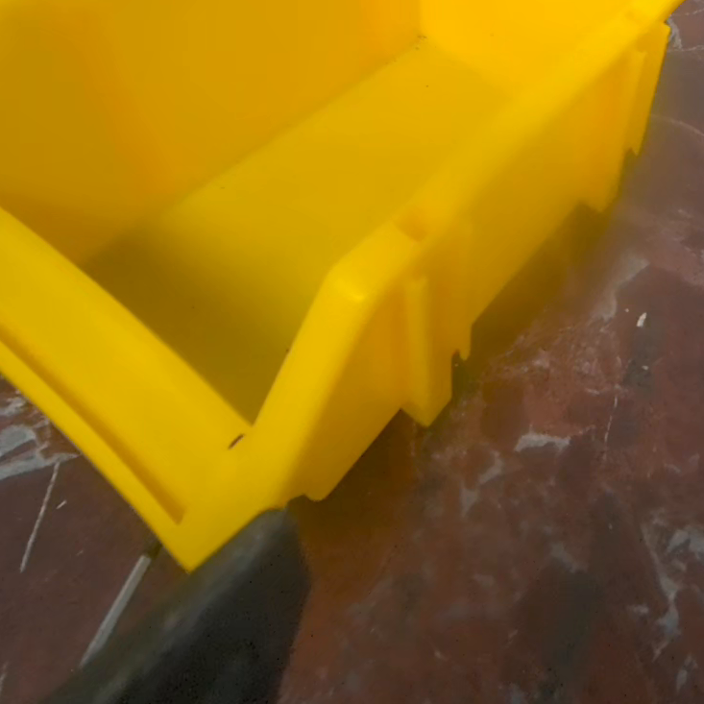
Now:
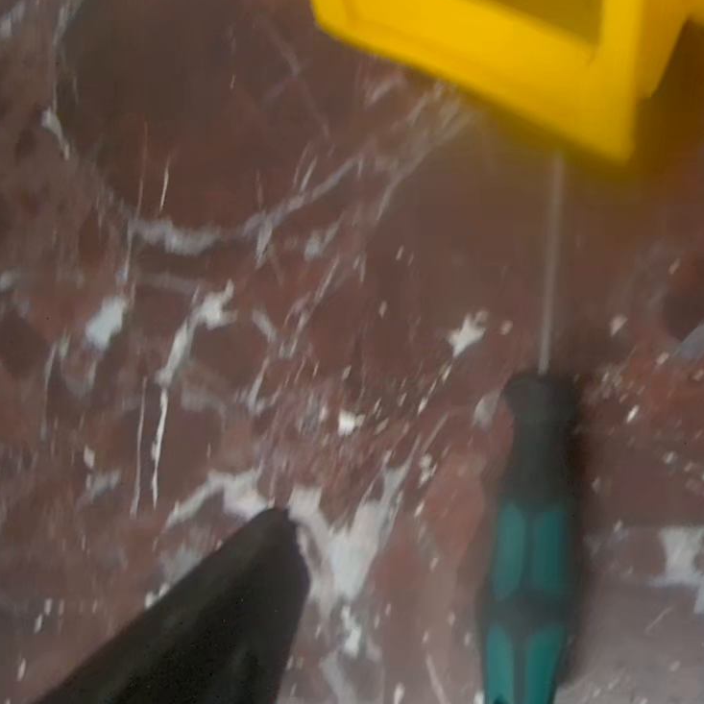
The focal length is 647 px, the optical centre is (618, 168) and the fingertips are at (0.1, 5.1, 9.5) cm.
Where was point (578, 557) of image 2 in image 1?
out of view
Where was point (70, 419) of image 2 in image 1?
out of view
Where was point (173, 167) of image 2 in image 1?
out of view
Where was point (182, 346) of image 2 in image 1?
out of view
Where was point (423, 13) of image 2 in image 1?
[26, 299]
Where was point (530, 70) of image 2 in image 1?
[144, 428]
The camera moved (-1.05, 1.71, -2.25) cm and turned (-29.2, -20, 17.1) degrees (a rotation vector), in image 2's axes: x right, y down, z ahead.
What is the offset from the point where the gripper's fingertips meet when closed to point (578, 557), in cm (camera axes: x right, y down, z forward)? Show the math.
Same point in image 1: out of view, so can't triangulate
Depth by eye ≈ 19.0 cm
Right of the camera ≈ -1.2 cm
Down from the camera ≈ 10.7 cm
From the fingertips = (right, down, depth) − fingertips = (-1.2, 10.7, 19.0) − (0.1, 5.1, 9.5) = (-1.3, 5.6, 9.5) cm
Would closing now pinch that exact spot? no
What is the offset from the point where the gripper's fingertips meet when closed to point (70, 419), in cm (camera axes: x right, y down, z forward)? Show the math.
Same point in image 1: out of view, so can't triangulate
Depth by eye ≈ 25.2 cm
Right of the camera ≈ -21.4 cm
Down from the camera ≈ 9.1 cm
From the fingertips = (right, down, depth) − fingertips = (-21.4, 9.1, 25.2) − (0.1, 5.1, 9.5) = (-21.5, 4.0, 15.7) cm
Would closing now pinch that exact spot? no
